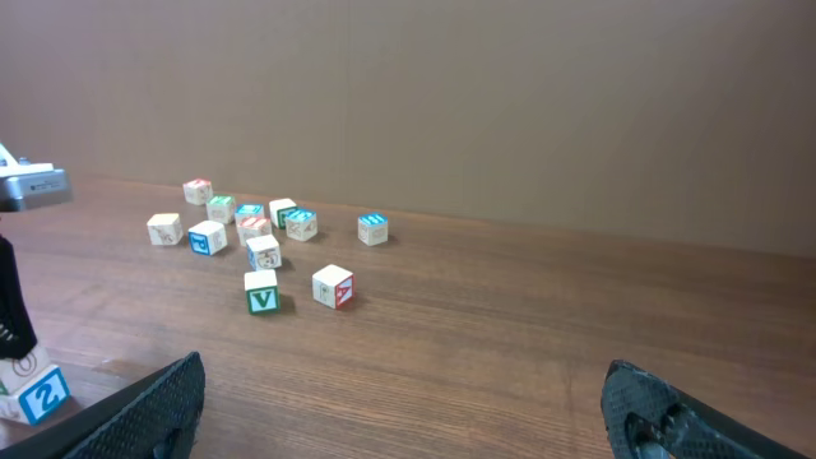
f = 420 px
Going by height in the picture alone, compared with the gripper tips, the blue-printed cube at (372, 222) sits higher.
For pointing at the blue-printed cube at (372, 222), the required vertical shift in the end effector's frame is down.
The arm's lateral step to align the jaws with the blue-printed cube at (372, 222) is 0.042 meters left.
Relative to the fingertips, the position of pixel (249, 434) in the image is lower.
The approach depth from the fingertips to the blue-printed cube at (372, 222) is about 0.407 meters.
